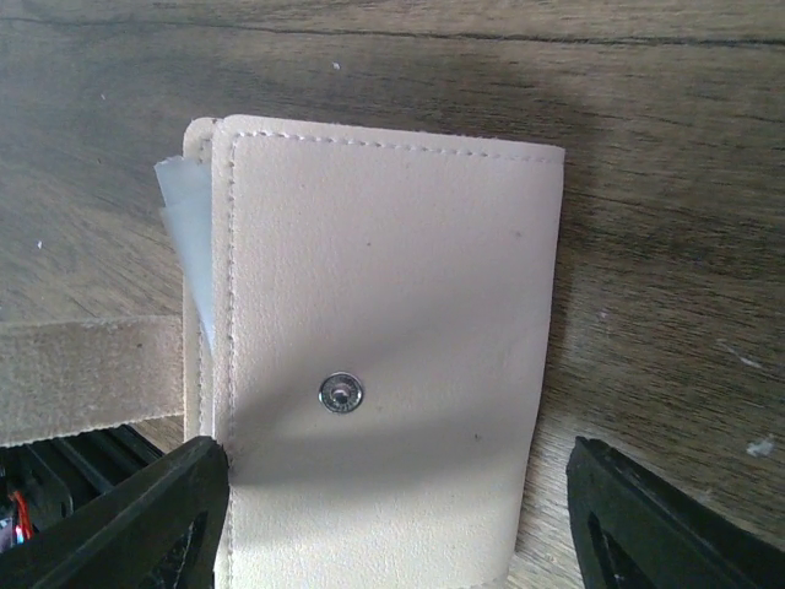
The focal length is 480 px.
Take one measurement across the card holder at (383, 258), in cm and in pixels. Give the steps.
Actual size ≈ 7.8 cm
Edge pixels: (184, 352), (543, 354)
Apparent size = √((543 - 184)² + (354 - 352)²) = 359 px
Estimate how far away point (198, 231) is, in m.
0.09
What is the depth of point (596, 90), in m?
0.10
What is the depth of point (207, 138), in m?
0.09
